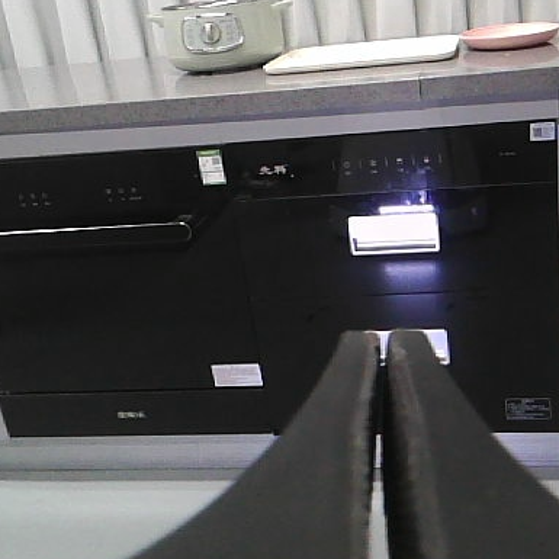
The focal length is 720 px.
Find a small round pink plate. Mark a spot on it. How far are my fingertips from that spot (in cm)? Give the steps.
Where the fingertips would meet: pixel (384, 384), depth ≈ 12.0 cm
Small round pink plate: pixel (506, 37), depth ≈ 134.6 cm
Ahead = object depth - fingertip depth = 134.6 - 12.0 = 122.6 cm
Right of the fingertips ≈ 22.9 cm
Down from the fingertips ≈ -34.4 cm
Total distance = sqrt(ahead^2 + right^2 + down^2) = sqrt(122.6^2 + 22.9^2 + (-34.4)^2) = 129.4 cm
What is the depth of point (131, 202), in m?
1.35
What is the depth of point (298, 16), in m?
1.81
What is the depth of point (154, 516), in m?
1.47
